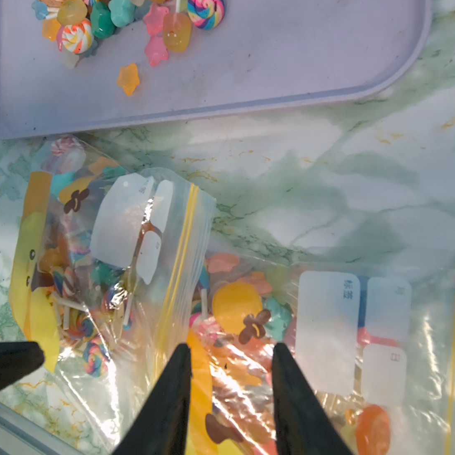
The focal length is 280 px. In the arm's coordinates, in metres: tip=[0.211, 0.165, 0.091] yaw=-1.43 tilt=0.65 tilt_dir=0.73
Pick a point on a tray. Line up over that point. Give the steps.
Tray: pixel (322, 32)
Spot straight below the gripper: (266, 310)
Gap right in the picture ≈ 0.029 m
Gap up in the picture ≈ 0.148 m
Picture right, in the arm's axes = (cos(yaw), sin(yaw)) = (cos(-1.43), sin(-1.43)) = (0.140, -0.990)
Picture up, in the arm's axes = (-sin(yaw), cos(yaw)) = (0.990, 0.140)
Move = gap right × picture right + gap up × picture up = 0.029 × (0.140, -0.990) + 0.148 × (0.990, 0.140) = (0.151, -0.008) m
Goal = tip + move = (0.211, 0.165) + (0.151, -0.008) = (0.362, 0.157) m
Length of the move = √(0.151² + (-0.008)²) = 0.151 m
Lined up already (within 0.02 m)? 0.151 ≥ 0.02, so no
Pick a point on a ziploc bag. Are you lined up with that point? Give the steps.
Ziploc bag: pixel (115, 229)
Spot straight below the gripper: (266, 310)
Gap right in the picture ≈ -0.096 m
Gap up in the picture ≈ 0.038 m
Picture right, in the arm's axes = (cos(yaw), sin(yaw)) = (cos(-1.43), sin(-1.43)) = (0.140, -0.990)
Picture up, in the arm's axes = (-sin(yaw), cos(yaw)) = (0.990, 0.140)
Move = gap right × picture right + gap up × picture up = -0.096 × (0.140, -0.990) + 0.038 × (0.990, 0.140) = (0.024, 0.100) m
Goal = tip + move = (0.211, 0.165) + (0.024, 0.100) = (0.235, 0.265) m
Length of the move = √(0.024² + 0.100²) = 0.103 m
Lined up (within 0.02 m)? 0.103 ≥ 0.02, so no
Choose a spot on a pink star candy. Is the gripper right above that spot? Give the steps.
Pink star candy: pixel (154, 18)
Spot straight below the gripper: (266, 310)
Gap right in the picture ≈ -0.089 m
Gap up in the picture ≈ 0.184 m
Picture right, in the arm's axes = (cos(yaw), sin(yaw)) = (cos(-1.43), sin(-1.43)) = (0.140, -0.990)
Picture up, in the arm's axes = (-sin(yaw), cos(yaw)) = (0.990, 0.140)
Move = gap right × picture right + gap up × picture up = -0.089 × (0.140, -0.990) + 0.184 × (0.990, 0.140) = (0.170, 0.114) m
Goal = tip + move = (0.211, 0.165) + (0.170, 0.114) = (0.381, 0.279) m
Length of the move = √(0.170² + 0.114²) = 0.205 m
Lined up (within 0.02 m)? 0.205 ≥ 0.02, so no
